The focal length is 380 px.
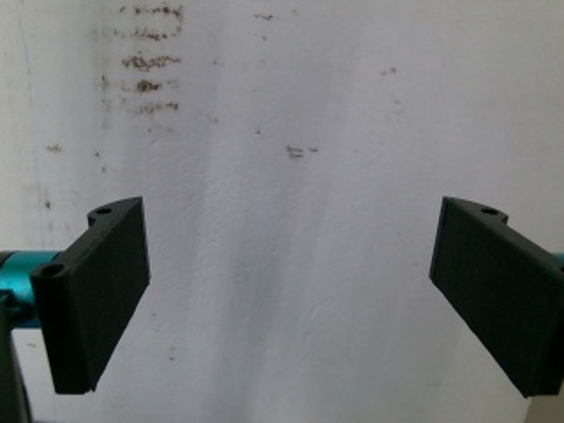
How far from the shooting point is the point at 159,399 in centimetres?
23.7

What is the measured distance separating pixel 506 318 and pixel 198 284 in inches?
6.45

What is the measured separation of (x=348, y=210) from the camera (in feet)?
0.67

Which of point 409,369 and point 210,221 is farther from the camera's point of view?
point 409,369

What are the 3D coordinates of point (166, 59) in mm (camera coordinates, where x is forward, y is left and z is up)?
(182, 56, 74)

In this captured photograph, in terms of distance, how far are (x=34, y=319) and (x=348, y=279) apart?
0.551ft

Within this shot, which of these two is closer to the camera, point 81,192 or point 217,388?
point 81,192

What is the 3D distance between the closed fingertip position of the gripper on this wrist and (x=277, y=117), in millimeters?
94

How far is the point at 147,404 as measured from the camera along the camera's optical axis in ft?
0.78

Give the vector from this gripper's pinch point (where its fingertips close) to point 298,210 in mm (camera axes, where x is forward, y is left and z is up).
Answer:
(90, -6, 8)

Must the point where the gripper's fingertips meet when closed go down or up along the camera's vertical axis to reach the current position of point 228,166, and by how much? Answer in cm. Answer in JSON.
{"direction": "up", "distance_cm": 3.1}

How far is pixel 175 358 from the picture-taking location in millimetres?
228

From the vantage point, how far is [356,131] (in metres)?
0.19

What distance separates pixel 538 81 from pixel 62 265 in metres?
0.22

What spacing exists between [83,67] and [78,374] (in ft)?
0.53

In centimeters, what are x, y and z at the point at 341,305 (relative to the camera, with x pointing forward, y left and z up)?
(22.0, -3.3, -5.4)

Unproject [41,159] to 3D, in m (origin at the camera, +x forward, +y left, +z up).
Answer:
(0.194, 0.127, 0.028)

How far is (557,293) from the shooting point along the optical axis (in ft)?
0.23

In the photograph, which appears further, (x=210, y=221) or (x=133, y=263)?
(x=210, y=221)

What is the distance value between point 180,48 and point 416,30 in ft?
0.37

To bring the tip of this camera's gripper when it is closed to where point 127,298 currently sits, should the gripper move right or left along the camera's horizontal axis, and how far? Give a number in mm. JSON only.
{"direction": "left", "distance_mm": 40}

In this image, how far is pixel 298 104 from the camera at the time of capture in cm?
18.9

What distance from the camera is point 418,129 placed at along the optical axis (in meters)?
0.19

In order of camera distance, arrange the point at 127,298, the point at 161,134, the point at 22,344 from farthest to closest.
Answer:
the point at 22,344 → the point at 161,134 → the point at 127,298

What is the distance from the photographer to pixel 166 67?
183 mm

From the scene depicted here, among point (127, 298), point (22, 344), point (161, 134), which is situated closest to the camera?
point (127, 298)

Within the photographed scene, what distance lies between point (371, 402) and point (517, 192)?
0.486ft
